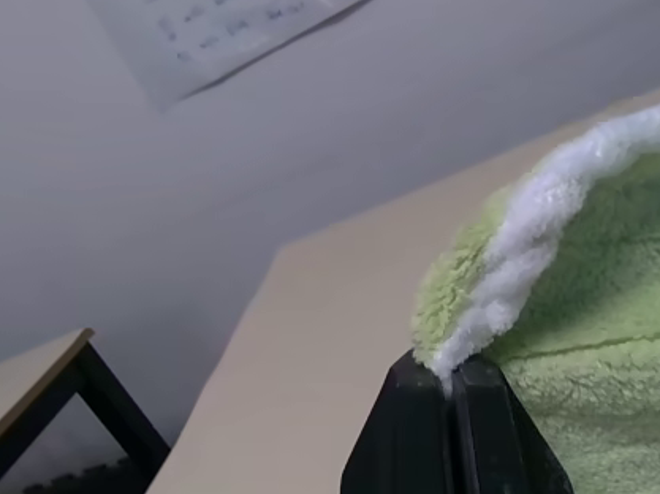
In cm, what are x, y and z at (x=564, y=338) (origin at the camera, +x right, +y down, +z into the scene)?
(4.5, 1.8, 11.6)

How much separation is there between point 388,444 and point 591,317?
0.054 m

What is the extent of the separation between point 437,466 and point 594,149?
0.058m

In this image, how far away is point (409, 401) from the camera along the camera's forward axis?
0.310ft

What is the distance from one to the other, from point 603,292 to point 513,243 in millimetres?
26

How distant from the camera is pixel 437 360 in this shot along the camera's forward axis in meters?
0.107

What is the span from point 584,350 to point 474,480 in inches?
1.87

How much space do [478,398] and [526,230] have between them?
0.098 feet

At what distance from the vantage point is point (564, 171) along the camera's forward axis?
102mm

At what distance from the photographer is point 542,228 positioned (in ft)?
0.339

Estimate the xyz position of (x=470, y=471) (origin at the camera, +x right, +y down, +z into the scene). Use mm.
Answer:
(19, 30, 80)

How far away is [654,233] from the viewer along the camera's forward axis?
0.115 m

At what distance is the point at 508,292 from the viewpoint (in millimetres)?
107

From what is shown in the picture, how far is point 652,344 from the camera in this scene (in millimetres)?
110

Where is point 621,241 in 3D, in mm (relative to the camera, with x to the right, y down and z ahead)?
(56, -1, 116)

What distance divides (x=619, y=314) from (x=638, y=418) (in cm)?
2.0

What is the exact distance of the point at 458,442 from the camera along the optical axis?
0.089m

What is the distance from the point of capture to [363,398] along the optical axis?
0.491 metres
